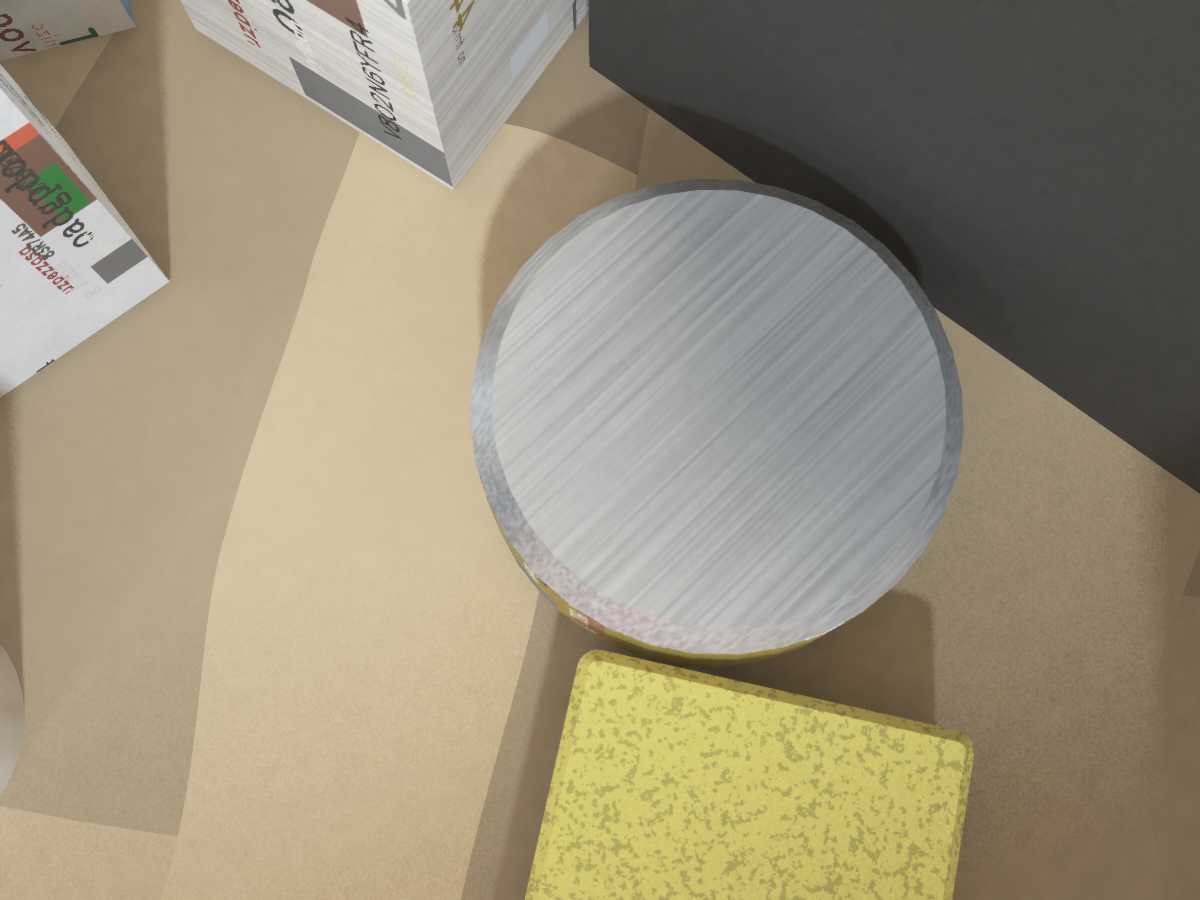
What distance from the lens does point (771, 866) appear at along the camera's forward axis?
0.210 meters

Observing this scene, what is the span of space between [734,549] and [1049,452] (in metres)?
0.079

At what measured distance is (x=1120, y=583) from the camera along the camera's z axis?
0.813 ft

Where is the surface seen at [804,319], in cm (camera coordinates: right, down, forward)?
(3.5, -2.2, 22.3)

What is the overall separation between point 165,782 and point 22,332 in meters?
0.088

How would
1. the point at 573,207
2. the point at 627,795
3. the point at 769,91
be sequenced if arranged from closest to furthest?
1. the point at 627,795
2. the point at 769,91
3. the point at 573,207

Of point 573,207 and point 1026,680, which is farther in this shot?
point 573,207

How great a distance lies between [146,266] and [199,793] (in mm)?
100

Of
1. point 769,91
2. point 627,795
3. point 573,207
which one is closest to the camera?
point 627,795

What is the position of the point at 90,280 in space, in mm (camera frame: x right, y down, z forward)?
(-95, -32, 242)

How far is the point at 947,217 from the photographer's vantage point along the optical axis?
9.03 inches

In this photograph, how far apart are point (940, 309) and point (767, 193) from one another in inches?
2.03

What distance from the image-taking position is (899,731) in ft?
0.706

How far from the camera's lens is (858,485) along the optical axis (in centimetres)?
21.6

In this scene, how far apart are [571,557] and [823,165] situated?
0.090 metres

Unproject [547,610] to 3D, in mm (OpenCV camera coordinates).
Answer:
(-10, 30, 246)

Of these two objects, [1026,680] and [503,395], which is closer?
[503,395]

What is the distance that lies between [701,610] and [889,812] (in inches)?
1.78

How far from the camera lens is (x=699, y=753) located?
0.214 metres

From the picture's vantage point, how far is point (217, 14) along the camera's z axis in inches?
10.16

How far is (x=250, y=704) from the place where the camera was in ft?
0.794

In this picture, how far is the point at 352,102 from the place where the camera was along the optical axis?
0.839 ft
